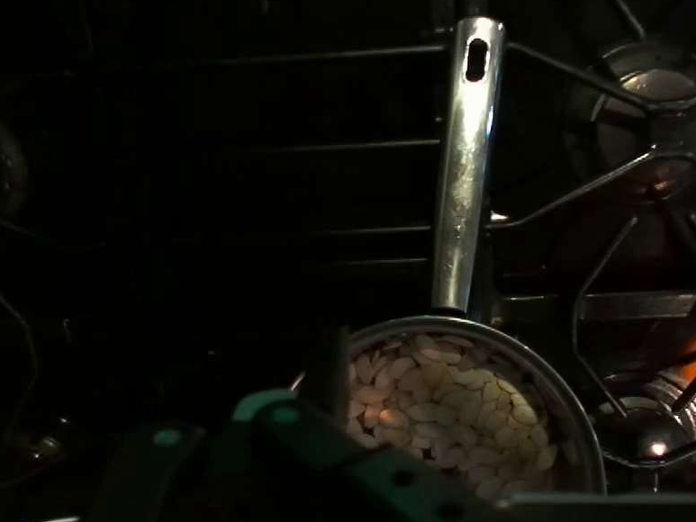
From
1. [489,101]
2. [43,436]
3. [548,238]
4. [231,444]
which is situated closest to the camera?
[231,444]

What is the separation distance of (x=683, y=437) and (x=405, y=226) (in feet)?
0.533

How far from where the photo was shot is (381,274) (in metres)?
0.295

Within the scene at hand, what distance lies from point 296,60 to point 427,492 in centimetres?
21.9

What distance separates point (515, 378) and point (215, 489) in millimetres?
144

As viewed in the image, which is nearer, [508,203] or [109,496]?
[109,496]

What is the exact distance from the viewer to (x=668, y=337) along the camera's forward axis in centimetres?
28.8

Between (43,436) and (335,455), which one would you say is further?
(43,436)

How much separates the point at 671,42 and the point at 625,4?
25 mm

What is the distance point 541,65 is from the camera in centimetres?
26.3

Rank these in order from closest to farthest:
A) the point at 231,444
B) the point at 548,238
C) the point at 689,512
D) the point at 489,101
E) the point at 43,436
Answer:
the point at 689,512, the point at 231,444, the point at 489,101, the point at 548,238, the point at 43,436

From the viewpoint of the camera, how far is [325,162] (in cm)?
28.7

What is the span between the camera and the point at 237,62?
0.904ft

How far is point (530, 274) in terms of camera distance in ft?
0.960

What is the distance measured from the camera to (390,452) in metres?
0.097

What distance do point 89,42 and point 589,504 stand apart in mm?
266

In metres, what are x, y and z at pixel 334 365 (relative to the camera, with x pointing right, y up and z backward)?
(-0.003, -0.021, -0.134)

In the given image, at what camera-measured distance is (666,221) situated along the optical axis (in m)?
0.279

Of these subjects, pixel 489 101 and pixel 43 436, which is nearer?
pixel 489 101

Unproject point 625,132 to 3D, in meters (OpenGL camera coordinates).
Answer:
(0.115, 0.053, -0.268)

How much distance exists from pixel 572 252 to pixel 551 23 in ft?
0.317

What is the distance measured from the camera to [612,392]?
0.294 metres

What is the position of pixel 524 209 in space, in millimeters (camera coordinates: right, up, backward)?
(77, 23, -285)
